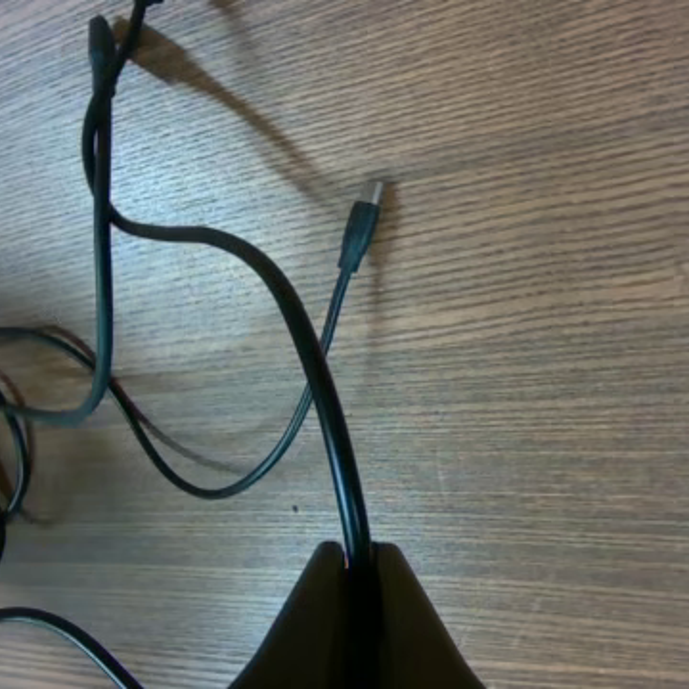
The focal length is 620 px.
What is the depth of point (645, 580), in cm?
19.5
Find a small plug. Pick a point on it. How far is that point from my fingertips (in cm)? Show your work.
Where the fingertips would meet: pixel (360, 571), depth ≈ 9.5 cm
Small plug: pixel (364, 211), depth ≈ 19.2 cm
Forward = object depth - fingertip depth = 19.2 - 9.5 = 9.7 cm
Right of the fingertips ≈ 0.1 cm
Down from the fingertips ≈ -7.5 cm
Straight-line distance = sqrt(forward^2 + right^2 + down^2) = sqrt(9.7^2 + 0.1^2 + (-7.5)^2) = 12.3 cm
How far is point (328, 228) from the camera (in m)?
0.200
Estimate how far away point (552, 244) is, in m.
0.179
